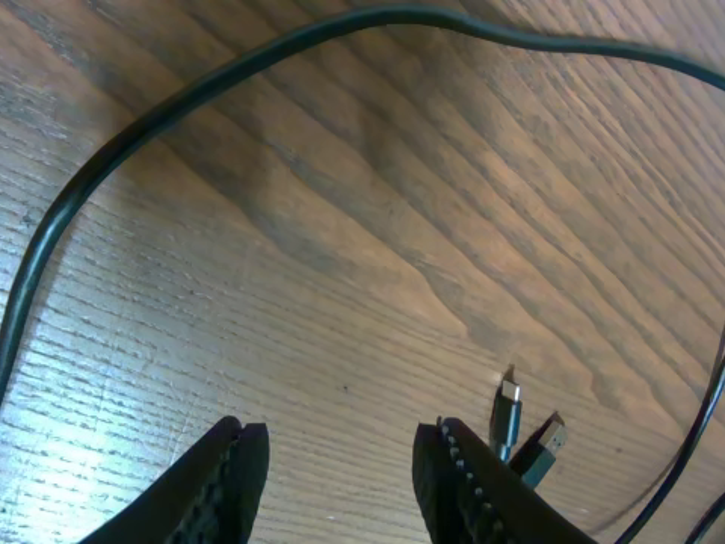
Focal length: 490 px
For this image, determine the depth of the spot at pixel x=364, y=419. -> 17.7 centimeters.
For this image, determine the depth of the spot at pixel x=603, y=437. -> 24.2 centimeters.
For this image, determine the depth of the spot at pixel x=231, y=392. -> 15.2 centimeters.
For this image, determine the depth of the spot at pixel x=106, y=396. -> 13.6 centimeters.
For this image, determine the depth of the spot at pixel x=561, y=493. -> 24.1 centimeters.
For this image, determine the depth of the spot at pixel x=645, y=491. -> 27.4 centimeters.
